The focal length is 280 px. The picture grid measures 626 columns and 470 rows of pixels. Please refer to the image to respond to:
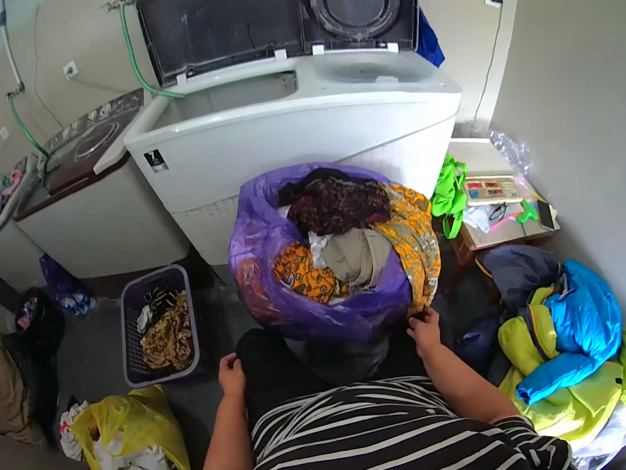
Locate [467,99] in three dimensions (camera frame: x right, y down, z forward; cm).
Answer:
(79.5, -72.9, 115.3)

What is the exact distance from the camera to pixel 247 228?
28.07 inches

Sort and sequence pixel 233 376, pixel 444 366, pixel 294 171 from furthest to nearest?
1. pixel 294 171
2. pixel 233 376
3. pixel 444 366

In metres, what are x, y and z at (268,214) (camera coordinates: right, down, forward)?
(-0.098, -0.045, 0.603)

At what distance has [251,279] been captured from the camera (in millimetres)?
652

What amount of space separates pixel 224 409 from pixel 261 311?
0.266 metres

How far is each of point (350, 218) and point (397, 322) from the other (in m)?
0.331

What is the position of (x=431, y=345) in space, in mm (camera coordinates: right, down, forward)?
(245, 226, 500)

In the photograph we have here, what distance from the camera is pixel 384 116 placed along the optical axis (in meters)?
0.660

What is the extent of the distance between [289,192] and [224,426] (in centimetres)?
56.3

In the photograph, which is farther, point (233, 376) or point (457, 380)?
point (233, 376)

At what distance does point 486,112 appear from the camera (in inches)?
48.89

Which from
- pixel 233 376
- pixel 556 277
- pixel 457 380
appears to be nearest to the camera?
pixel 457 380

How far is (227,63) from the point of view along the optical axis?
2.868 feet

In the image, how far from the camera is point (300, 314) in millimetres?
559

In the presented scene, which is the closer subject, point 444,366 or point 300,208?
point 444,366

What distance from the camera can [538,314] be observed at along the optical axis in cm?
60.0

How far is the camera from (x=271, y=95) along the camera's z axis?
1.118 meters

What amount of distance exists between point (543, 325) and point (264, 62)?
1.274 m

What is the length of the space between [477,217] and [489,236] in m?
0.090

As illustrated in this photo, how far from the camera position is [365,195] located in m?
0.600

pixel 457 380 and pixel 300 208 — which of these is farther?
pixel 300 208

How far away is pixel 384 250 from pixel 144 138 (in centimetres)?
68.3
